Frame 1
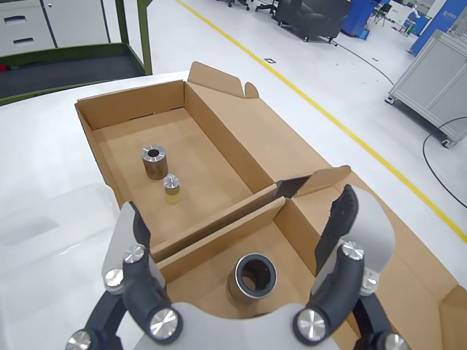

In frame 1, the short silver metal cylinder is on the left.
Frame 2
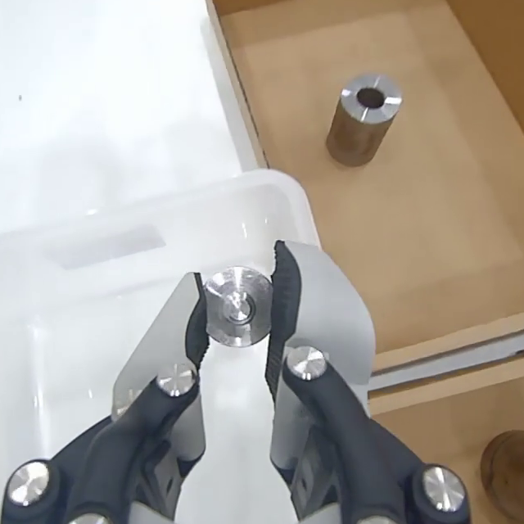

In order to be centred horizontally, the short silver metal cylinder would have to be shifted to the left.
